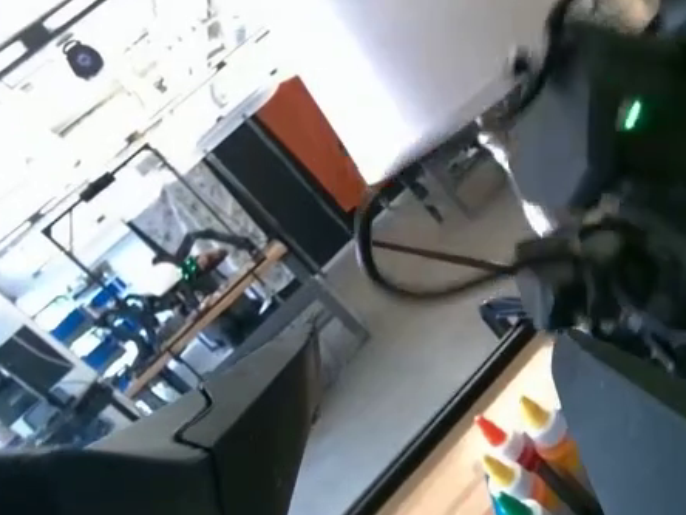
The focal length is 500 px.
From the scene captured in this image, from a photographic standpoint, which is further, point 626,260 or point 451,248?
point 451,248

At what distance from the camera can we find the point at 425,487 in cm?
53.9

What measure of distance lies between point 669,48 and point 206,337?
11.540 ft

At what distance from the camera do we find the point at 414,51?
0.370 meters

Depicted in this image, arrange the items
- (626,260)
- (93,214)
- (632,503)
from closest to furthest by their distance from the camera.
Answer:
(632,503) < (626,260) < (93,214)

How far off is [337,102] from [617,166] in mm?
298

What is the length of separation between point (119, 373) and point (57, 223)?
4.264 ft

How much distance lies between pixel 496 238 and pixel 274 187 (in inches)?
87.09

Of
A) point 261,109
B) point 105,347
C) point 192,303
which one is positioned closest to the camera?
point 192,303

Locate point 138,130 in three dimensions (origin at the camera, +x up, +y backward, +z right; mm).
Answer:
(1032, -4291, -1651)

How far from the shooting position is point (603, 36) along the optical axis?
18.5 centimetres

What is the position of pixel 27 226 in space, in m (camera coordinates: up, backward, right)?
(0.231, -4.051, -2.368)

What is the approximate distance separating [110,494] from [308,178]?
4662mm

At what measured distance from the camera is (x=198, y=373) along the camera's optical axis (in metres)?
3.587

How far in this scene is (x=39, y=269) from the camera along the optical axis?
4080 mm

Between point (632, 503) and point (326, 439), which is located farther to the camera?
point (326, 439)

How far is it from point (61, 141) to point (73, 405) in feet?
6.522

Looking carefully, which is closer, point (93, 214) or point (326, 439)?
point (326, 439)

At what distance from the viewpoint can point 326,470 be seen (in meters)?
2.507

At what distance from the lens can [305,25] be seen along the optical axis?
0.405 m

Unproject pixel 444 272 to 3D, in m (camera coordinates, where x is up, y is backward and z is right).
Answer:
(-0.101, -3.224, 0.666)

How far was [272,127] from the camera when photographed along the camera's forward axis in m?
4.579

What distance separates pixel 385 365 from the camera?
292.5 cm
